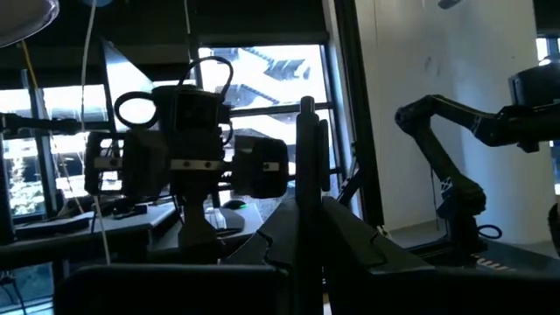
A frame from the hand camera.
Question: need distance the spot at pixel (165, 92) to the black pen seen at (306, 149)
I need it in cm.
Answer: Close to 26 centimeters.

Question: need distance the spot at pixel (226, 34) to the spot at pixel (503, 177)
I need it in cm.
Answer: Close to 295 centimeters.

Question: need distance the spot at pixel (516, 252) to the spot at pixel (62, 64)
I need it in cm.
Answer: Close to 415 centimeters.

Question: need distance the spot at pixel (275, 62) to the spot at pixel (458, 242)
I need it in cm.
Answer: Close to 280 centimeters.

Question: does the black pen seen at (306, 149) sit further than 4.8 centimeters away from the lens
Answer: yep

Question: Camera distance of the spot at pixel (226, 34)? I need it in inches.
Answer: Around 115 inches.

